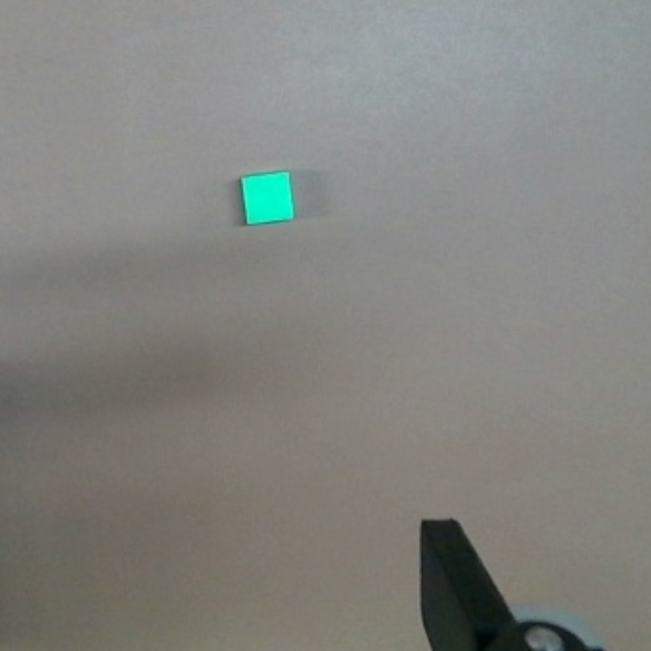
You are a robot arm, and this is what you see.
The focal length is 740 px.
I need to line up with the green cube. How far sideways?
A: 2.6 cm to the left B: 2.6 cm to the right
B: 2.6 cm to the right
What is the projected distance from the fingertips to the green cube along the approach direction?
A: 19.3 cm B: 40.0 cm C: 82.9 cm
B: 40.0 cm
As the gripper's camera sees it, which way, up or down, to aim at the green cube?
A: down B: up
B: up
